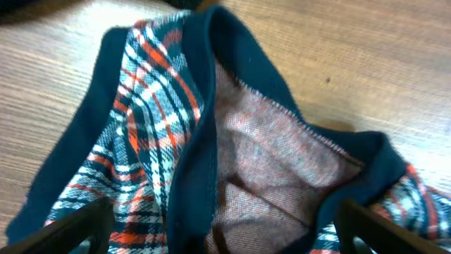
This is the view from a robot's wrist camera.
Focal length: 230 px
**Question:** How far do the arm's fingertips sit from the plaid at pixel (125, 171)?
**Answer:** 8.4 centimeters.

